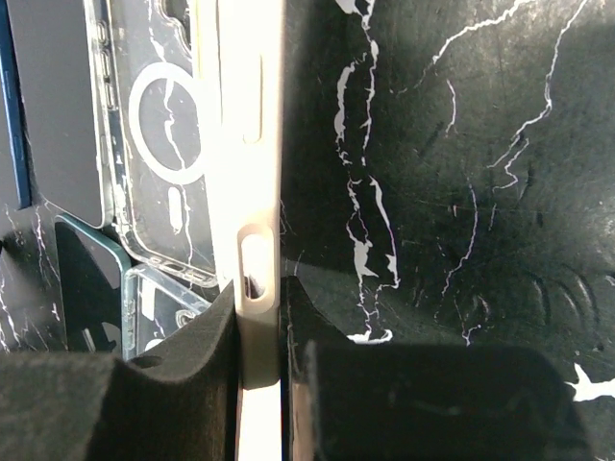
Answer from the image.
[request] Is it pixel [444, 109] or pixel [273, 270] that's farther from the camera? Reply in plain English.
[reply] Comparing pixel [273, 270] and pixel [444, 109], the more distant object is pixel [444, 109].
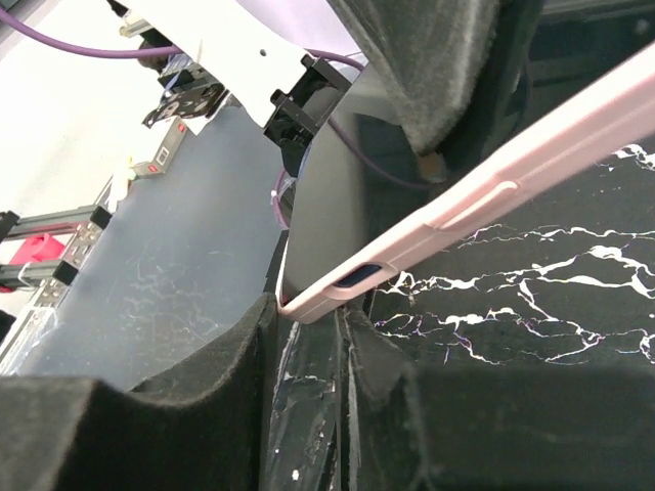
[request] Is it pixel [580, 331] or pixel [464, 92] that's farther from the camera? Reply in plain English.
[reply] Comparing pixel [464, 92] and pixel [580, 331], the more distant object is pixel [580, 331].
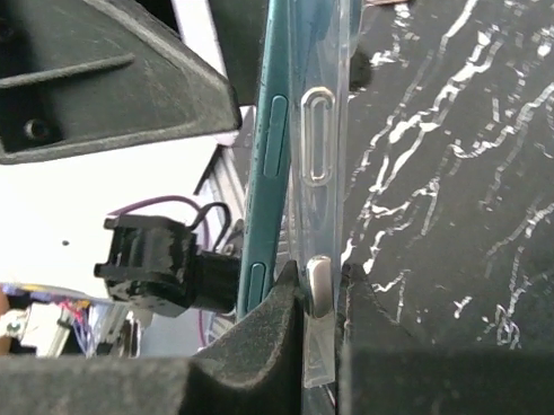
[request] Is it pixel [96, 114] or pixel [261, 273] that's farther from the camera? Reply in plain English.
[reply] Comparing pixel [261, 273] and pixel [96, 114], the more distant object is pixel [96, 114].
